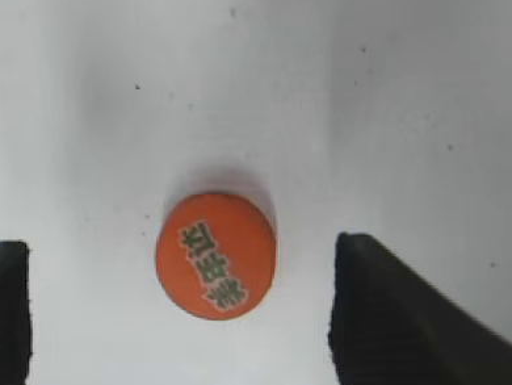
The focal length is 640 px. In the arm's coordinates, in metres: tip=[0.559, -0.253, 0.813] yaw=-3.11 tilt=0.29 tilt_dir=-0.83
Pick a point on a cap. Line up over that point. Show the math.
Cap: pixel (215, 254)
Going straight down, the gripper lands at: (195, 256)
Error right in the image ≈ 0.005 m
Error up in the image ≈ 0.001 m
Image right, in the arm's axes = (cos(yaw), sin(yaw)) = (cos(-3.11), sin(-3.11)) = (-1.000, -0.032)
Image up, in the arm's axes = (-sin(yaw), cos(yaw)) = (0.032, -1.000)
Move = error right * image right + error up * image up = 0.005 * (-1.000, -0.032) + 0.001 * (0.032, -1.000) = (-0.005, -0.001) m
Target = tip + move = (0.559, -0.253) + (-0.005, -0.001) = (0.554, -0.254) m
Distance to move = sqrt((-0.005)^2 + (-0.001)^2) = 0.005 m
Already lined up (within 0.02 m)? 0.005 < 0.02, so yes
